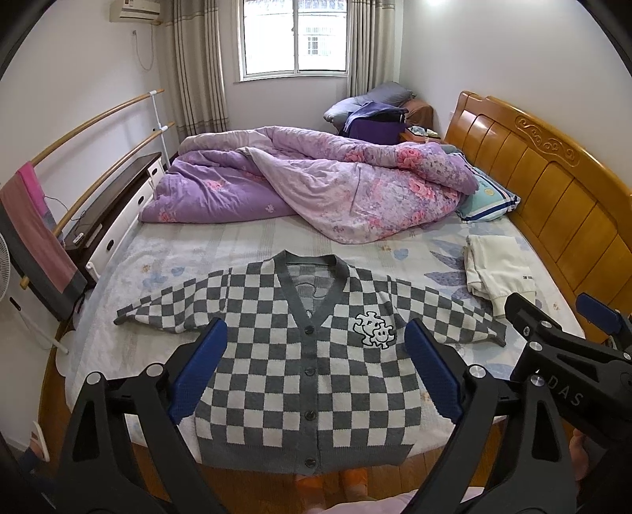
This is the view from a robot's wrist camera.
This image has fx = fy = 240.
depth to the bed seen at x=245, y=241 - 35.1 inches
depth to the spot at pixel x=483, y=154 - 47.3 inches
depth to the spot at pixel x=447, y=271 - 32.7 inches
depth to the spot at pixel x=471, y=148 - 51.6 inches
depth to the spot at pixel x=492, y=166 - 45.0 inches
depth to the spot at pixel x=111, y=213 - 53.7 inches
